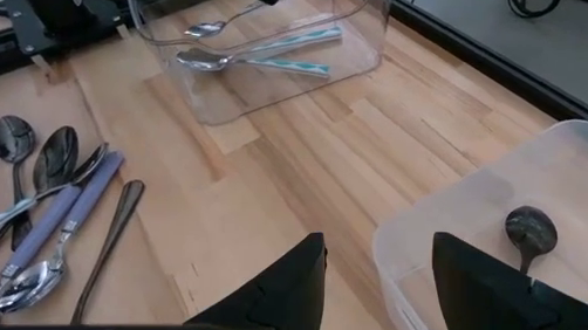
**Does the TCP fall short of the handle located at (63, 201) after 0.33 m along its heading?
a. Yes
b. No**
b

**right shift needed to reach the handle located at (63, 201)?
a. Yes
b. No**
b

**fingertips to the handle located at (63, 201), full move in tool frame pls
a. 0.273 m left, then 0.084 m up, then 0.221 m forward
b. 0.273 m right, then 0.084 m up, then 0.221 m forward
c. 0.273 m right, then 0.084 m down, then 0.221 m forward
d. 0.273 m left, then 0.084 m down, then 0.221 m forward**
d

